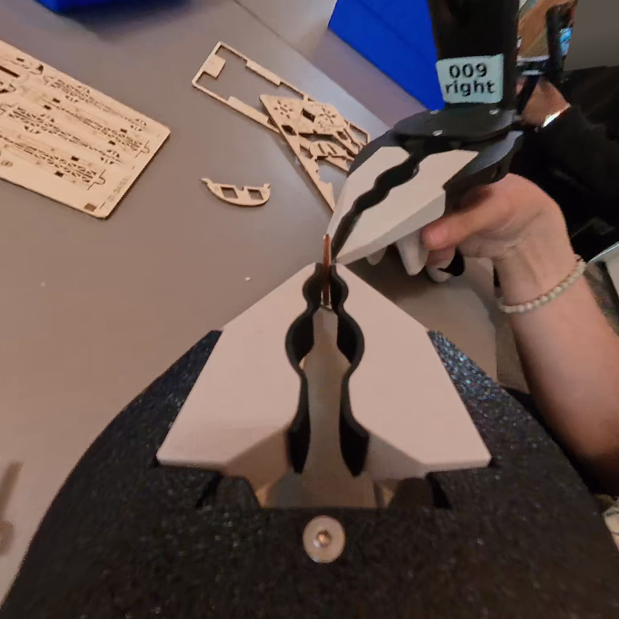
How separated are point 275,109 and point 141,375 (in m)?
0.252

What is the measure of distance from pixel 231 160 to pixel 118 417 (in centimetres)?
21.2

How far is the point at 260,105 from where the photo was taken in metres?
0.297

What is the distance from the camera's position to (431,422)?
0.071 metres

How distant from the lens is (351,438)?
0.073 metres

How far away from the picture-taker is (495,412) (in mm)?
72

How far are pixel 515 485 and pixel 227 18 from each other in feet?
1.483

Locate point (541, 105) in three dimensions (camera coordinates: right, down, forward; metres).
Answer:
(0.470, -0.412, 0.661)

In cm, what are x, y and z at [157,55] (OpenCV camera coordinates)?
(-11.5, -19.4, 26.4)

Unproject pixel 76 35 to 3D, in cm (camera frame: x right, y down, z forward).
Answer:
(-15.4, -18.2, 23.2)

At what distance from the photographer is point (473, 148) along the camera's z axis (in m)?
0.190

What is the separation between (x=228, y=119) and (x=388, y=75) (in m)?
0.382

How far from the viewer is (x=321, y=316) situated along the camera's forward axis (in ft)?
0.695

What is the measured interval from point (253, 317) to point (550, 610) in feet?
0.277

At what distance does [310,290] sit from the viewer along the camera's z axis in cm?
11.8

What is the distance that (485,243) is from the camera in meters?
0.247

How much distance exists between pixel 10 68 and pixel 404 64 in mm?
495

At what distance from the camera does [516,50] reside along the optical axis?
19.5cm
